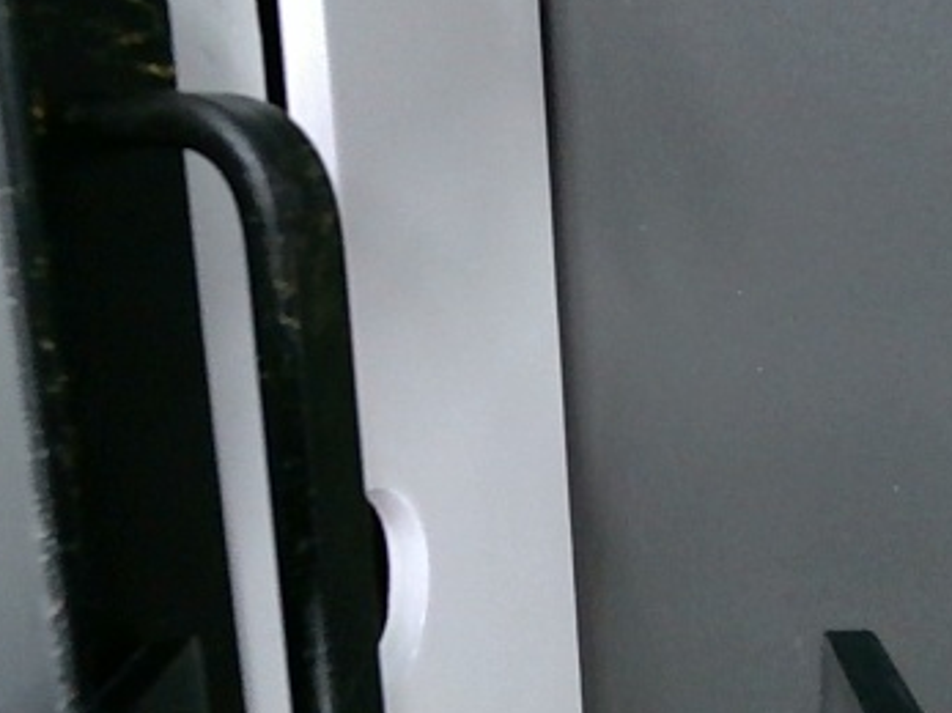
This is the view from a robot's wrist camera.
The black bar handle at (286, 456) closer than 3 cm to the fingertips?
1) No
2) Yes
1) No
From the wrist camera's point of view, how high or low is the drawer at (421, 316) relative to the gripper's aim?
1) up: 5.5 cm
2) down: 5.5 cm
1) up: 5.5 cm
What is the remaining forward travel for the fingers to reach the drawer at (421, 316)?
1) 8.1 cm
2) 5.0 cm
2) 5.0 cm
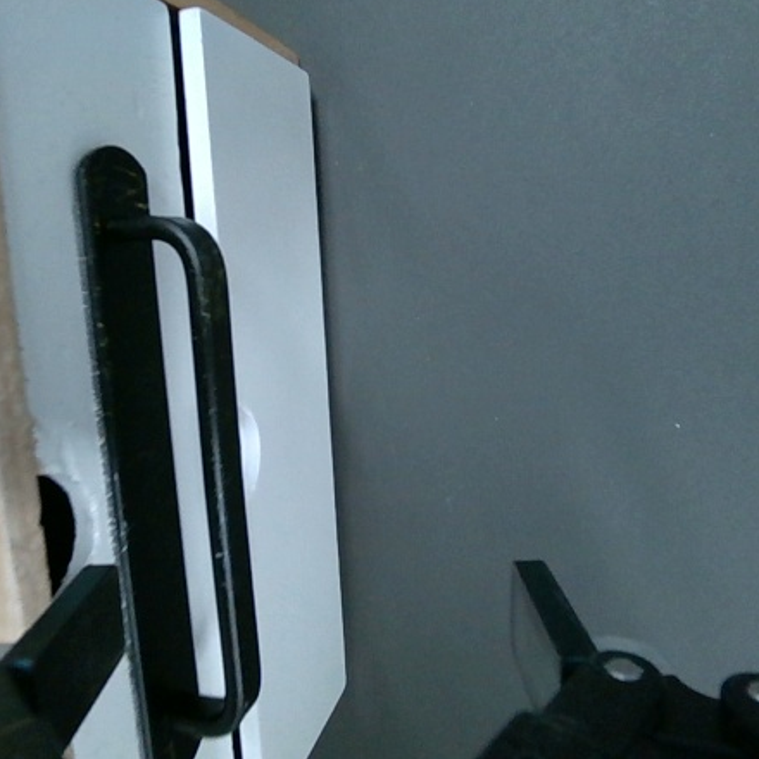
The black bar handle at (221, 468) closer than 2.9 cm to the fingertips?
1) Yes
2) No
2) No
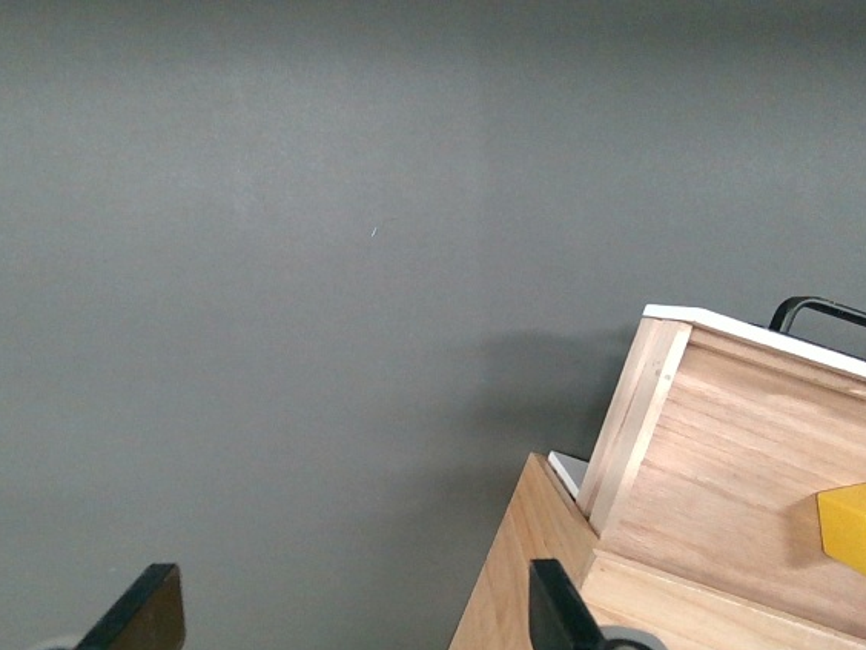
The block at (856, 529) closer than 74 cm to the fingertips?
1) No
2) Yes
2) Yes
